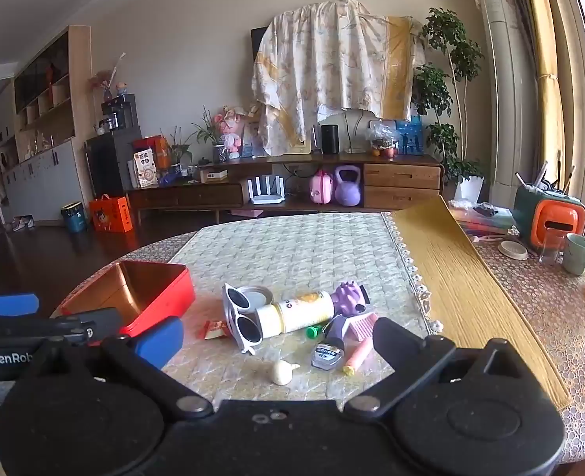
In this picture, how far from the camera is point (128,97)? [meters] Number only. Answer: 2.22
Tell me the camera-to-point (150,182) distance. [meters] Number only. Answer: 2.33
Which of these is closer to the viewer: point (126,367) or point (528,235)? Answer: point (126,367)
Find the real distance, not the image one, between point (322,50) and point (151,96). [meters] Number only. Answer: 1.56
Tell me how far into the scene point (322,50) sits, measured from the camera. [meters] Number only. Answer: 1.71
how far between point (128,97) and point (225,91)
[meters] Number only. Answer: 1.03
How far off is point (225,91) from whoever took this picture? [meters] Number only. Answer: 2.07
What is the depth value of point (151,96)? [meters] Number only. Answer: 2.23
